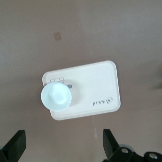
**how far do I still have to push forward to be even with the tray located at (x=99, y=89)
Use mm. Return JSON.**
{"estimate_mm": 387}

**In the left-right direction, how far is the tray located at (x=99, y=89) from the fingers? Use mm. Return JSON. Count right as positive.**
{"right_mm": 119}

